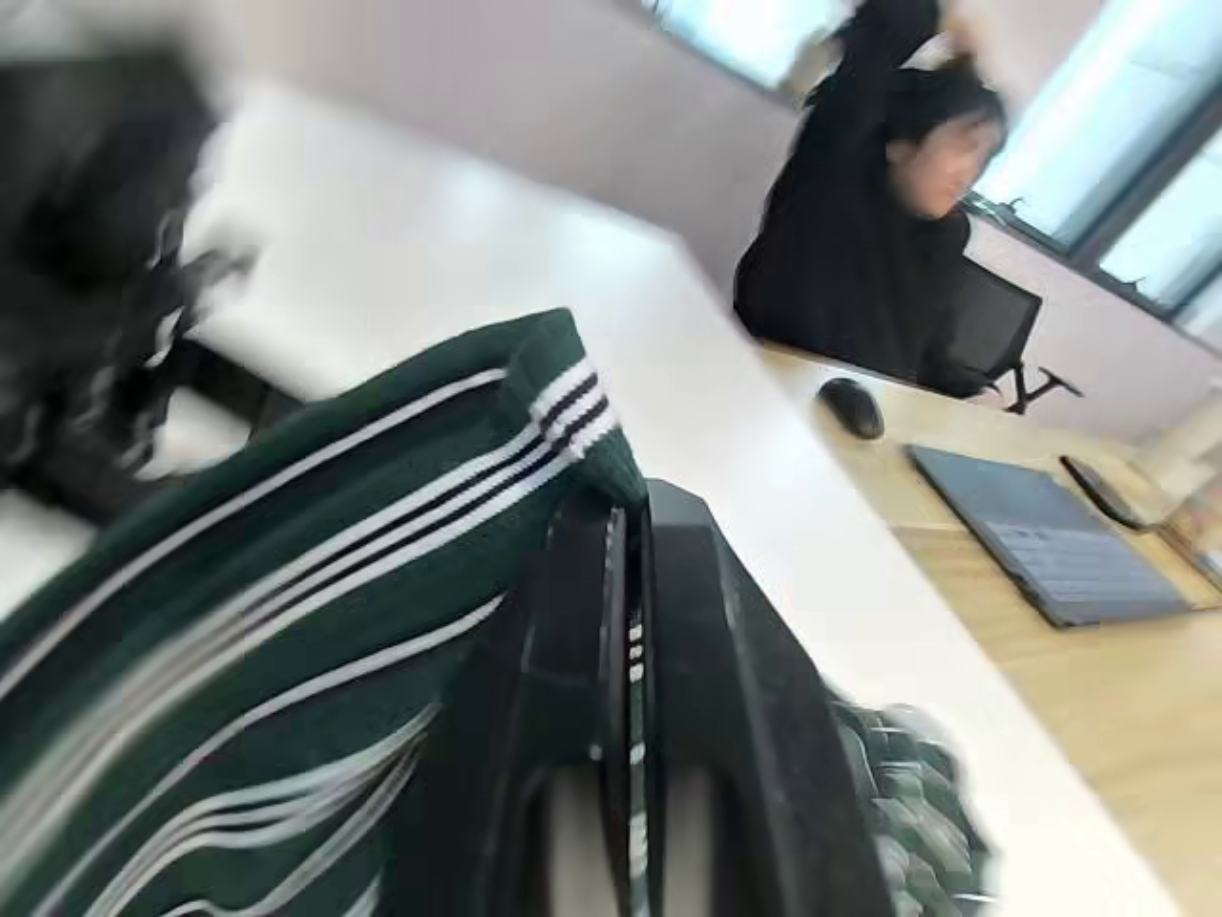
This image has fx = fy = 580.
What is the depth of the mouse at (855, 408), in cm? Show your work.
Actual span ~ 8.5 cm
Edges: (832, 380), (880, 437)
Span in the image = sqrt((880 - 832)**2 + (437 - 380)**2) = 75 px
Distance = focal length * actual span / span in the image = 580 * 8.5 / 75 = 65.7 cm
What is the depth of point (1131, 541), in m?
0.782
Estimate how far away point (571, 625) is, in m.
0.064
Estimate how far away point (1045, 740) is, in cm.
37.8
